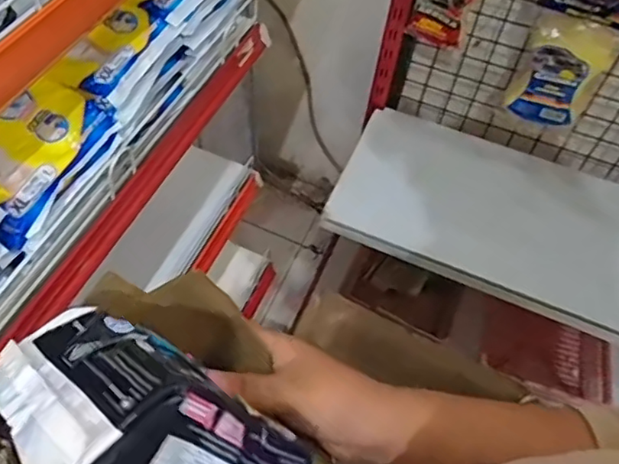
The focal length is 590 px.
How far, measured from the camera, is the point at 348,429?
0.38m

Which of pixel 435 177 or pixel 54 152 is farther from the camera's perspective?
pixel 435 177

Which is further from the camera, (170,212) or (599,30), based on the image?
(170,212)

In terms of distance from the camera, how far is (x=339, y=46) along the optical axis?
54.70 inches

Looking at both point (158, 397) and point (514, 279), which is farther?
point (514, 279)

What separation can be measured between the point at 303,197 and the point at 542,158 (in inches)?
27.58

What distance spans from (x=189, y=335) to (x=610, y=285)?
1.03 metres

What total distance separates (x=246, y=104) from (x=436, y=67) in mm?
496

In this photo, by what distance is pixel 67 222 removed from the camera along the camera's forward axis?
1.717ft

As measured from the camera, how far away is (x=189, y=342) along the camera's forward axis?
1.289 feet

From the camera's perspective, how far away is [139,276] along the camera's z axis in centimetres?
120.8

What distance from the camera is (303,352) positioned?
391 millimetres

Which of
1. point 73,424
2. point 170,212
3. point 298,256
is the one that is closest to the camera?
point 73,424

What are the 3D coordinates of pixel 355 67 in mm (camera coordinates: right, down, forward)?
(109, -397, 1420)

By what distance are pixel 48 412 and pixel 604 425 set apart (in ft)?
1.15

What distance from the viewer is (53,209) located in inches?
19.61

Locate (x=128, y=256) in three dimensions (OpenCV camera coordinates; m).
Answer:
(-0.376, 0.051, 1.196)

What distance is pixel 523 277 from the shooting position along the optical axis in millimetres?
1210

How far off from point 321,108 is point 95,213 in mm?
1056

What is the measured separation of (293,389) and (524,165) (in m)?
1.02

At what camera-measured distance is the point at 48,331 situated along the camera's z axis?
0.32 m

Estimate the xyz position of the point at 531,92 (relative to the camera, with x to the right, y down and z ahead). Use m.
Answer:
(0.374, -0.239, 1.041)

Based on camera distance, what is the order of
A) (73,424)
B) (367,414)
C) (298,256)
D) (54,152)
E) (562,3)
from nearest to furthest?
(73,424) → (367,414) → (54,152) → (562,3) → (298,256)
